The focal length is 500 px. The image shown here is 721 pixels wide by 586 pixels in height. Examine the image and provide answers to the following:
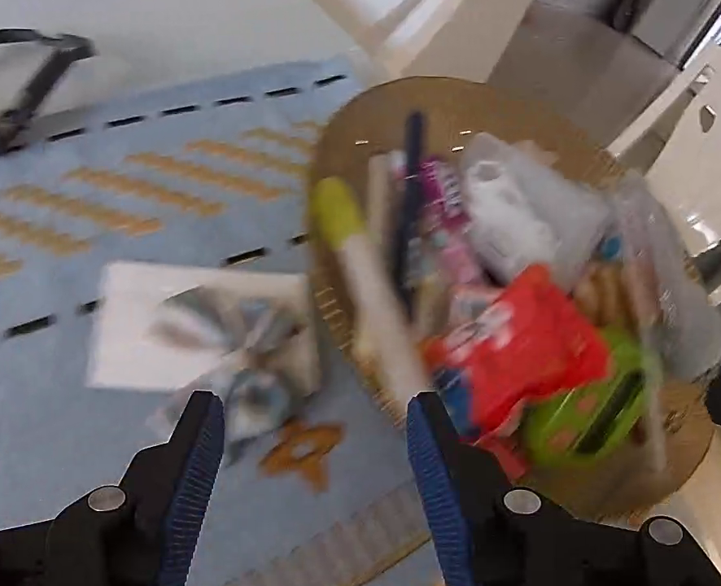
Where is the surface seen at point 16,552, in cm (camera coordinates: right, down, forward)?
(-5.7, 4.5, 6.2)

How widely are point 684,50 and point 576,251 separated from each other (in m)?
5.398

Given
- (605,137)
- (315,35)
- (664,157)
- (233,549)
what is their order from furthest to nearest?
(605,137) > (664,157) > (315,35) > (233,549)

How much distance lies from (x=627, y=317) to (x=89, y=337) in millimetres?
252

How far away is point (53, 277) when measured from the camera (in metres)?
0.214

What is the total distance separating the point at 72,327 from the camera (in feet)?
0.676

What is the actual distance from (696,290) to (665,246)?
0.042 m

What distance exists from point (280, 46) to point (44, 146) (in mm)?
220

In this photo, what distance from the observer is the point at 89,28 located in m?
0.326

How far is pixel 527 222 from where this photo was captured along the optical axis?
9.15 inches

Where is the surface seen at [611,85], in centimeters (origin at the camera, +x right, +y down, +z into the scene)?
(180.0, -142.3, 299.0)

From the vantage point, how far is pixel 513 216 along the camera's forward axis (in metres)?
0.238

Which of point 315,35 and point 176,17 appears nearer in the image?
point 176,17

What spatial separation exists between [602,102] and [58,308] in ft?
10.663

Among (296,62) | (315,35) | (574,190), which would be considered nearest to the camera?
(574,190)

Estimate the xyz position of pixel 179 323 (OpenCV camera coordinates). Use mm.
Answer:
(-83, 14, 219)

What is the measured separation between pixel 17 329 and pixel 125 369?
0.059 meters

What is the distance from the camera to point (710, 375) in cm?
23.1

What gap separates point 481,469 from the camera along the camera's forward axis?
90mm

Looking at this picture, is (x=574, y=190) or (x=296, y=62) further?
(x=296, y=62)

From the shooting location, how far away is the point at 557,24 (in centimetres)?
329.2

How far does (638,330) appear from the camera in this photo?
0.694ft

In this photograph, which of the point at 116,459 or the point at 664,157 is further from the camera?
the point at 664,157
